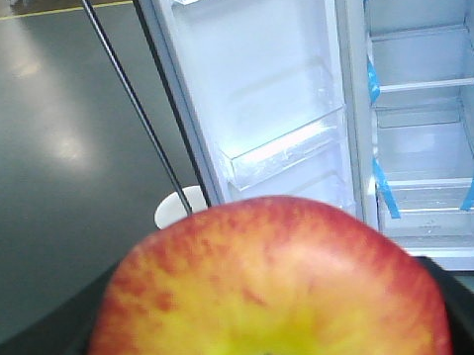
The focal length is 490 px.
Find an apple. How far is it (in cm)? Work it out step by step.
Position in the image: (266, 307)
Edges: (101, 308), (443, 308)
Apparent size = 443 − 101 = 342 px
Physical size ≈ 6.1 cm
Distance from the camera = focal length × physical size ÷ apparent size = 490 × 6.1 ÷ 342 = 8.7 cm
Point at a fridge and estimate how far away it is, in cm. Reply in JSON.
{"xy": [343, 76], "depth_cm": 101.5}
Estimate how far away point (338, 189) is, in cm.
119.3
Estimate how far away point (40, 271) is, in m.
1.884
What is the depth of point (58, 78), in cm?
328.3
